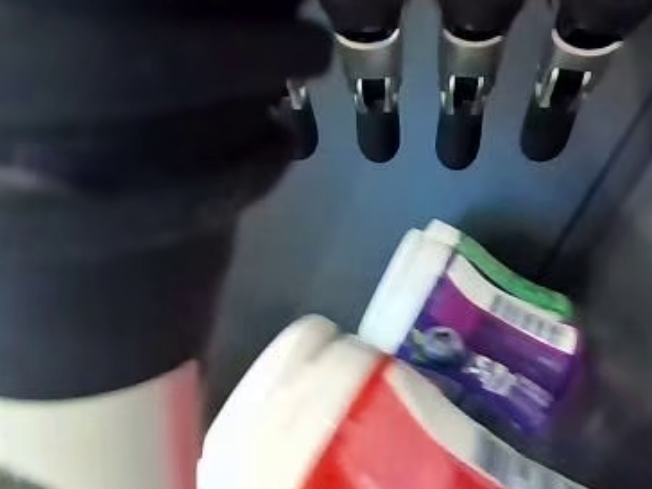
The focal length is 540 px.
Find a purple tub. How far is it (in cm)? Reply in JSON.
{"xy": [497, 346], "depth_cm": 25.5}
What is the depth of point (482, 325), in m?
0.259
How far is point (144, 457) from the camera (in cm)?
7.2
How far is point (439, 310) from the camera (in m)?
0.261
